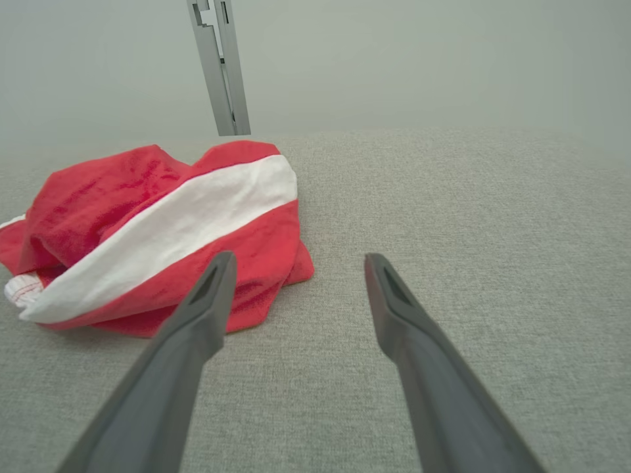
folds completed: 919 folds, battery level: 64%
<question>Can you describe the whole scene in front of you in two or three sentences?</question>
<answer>Your two dark gripper fingers extend over a plain grey textured surface. To the left lies a bunched-up red cloth with a wide white stripe. Behind it is a pale, plain background with a grey metal-looking upright near the top.</answer>
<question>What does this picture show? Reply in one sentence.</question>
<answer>A crumpled red and white piece of fabric lies on a grey textured surface, with two dark gripper fingers reaching in from the bottom.</answer>
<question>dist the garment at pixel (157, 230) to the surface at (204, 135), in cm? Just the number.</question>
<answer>63.1</answer>
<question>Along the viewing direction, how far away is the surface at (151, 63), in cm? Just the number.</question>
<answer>62.1</answer>
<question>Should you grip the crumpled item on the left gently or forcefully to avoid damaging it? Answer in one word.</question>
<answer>Gently</answer>
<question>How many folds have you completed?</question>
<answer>I have completed 919 folds.</answer>
